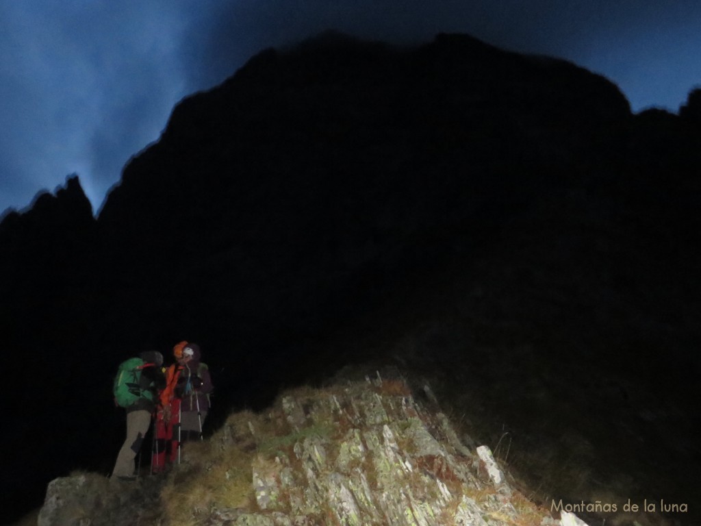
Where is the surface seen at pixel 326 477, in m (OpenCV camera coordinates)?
(-0.46, 4.06, 8.54)

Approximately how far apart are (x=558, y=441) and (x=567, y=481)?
85.8 inches

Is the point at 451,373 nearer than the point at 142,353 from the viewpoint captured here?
No

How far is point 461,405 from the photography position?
44.1ft

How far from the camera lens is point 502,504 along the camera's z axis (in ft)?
25.8

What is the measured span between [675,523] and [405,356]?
29.1 feet

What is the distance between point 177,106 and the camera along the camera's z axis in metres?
61.2

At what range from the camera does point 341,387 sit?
1198 centimetres

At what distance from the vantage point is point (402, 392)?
11500 mm

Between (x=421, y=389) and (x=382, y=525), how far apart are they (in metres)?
5.43

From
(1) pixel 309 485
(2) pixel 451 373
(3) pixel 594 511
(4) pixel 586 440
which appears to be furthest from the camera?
(2) pixel 451 373

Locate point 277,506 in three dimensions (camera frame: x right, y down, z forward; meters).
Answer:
(-1.31, 4.39, 8.14)

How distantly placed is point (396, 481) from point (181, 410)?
537cm

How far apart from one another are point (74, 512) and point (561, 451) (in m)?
11.8

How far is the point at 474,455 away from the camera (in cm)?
923

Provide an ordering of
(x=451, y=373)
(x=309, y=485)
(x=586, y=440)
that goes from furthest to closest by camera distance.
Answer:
1. (x=451, y=373)
2. (x=586, y=440)
3. (x=309, y=485)

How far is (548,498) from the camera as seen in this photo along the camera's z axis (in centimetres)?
937

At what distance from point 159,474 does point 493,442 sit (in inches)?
321

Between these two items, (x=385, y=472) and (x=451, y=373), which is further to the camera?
(x=451, y=373)

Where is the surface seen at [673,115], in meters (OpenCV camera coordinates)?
(31.19, -14.25, 43.62)

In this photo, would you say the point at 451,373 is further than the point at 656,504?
Yes

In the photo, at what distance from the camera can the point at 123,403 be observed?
10.0 m

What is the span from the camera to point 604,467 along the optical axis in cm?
1191
